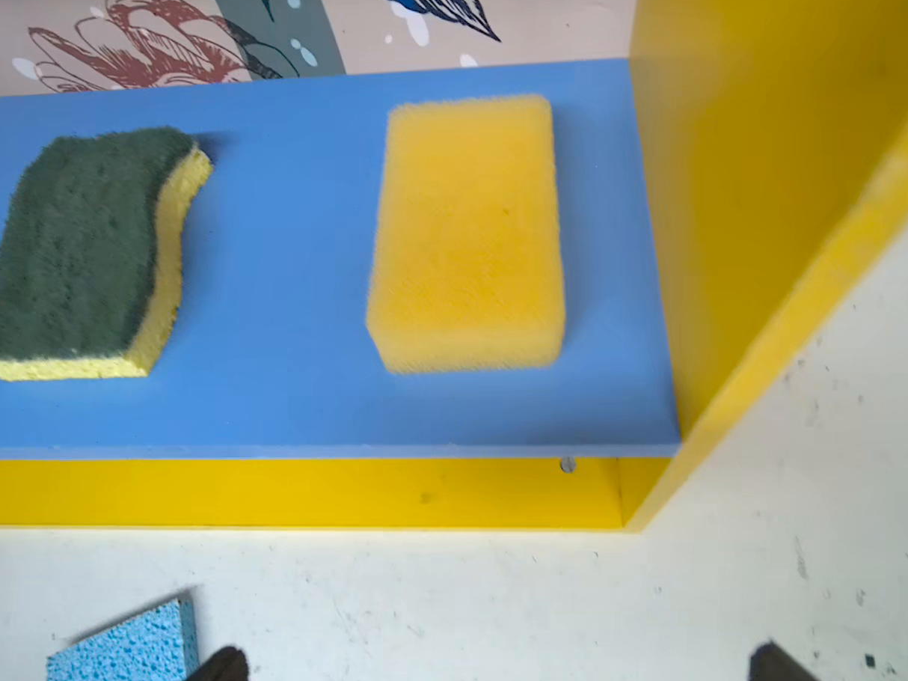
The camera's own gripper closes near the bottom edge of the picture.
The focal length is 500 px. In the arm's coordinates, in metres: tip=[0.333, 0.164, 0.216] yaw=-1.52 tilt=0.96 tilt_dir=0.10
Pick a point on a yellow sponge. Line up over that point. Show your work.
Yellow sponge: at (465, 294)
Going straight down, the gripper lands at: (526, 676)
Error right in the picture: about -0.016 m
Error up in the picture: about 0.108 m
Picture right, in the arm's axes = (cos(yaw), sin(yaw)) = (cos(-1.52), sin(-1.52)) = (0.051, -0.999)
Picture up, in the arm's axes = (-sin(yaw), cos(yaw)) = (0.999, 0.051)
Move = error right * picture right + error up * picture up = -0.016 * (0.051, -0.999) + 0.108 * (0.999, 0.051) = (0.107, 0.021) m
Goal = tip + move = (0.333, 0.164) + (0.107, 0.021) = (0.440, 0.185) m
Length of the move = sqrt(0.107^2 + 0.021^2) = 0.109 m
Lined up already (within 0.02 m)? 0.109 >= 0.02, so no
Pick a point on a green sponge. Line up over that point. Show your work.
Green sponge: at (76, 307)
Going straight down, the gripper lands at: (526, 676)
Error right in the picture: about -0.165 m
Error up in the picture: about 0.114 m
Picture right, in the arm's axes = (cos(yaw), sin(yaw)) = (cos(-1.52), sin(-1.52)) = (0.051, -0.999)
Picture up, in the arm's axes = (-sin(yaw), cos(yaw)) = (0.999, 0.051)
Move = error right * picture right + error up * picture up = -0.165 * (0.051, -0.999) + 0.114 * (0.999, 0.051) = (0.105, 0.171) m
Goal = tip + move = (0.333, 0.164) + (0.105, 0.171) = (0.438, 0.335) m
Length of the move = sqrt(0.105^2 + 0.171^2) = 0.201 m
Lined up already (within 0.02 m)? 0.201 >= 0.02, so no
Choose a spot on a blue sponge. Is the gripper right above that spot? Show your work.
Blue sponge: at (116, 672)
Going straight down, the gripper lands at: (526, 676)
Error right in the picture: about -0.225 m
Error up in the picture: about -0.001 m
Picture right, in the arm's axes = (cos(yaw), sin(yaw)) = (cos(-1.52), sin(-1.52)) = (0.051, -0.999)
Picture up, in the arm's axes = (-sin(yaw), cos(yaw)) = (0.999, 0.051)
Move = error right * picture right + error up * picture up = -0.225 * (0.051, -0.999) + (-0.001) * (0.999, 0.051) = (-0.012, 0.225) m
Goal = tip + move = (0.333, 0.164) + (-0.012, 0.225) = (0.321, 0.389) m
Length of the move = sqrt((-0.012)^2 + 0.225^2) = 0.225 m
Lined up (within 0.02 m)? 0.225 >= 0.02, so no
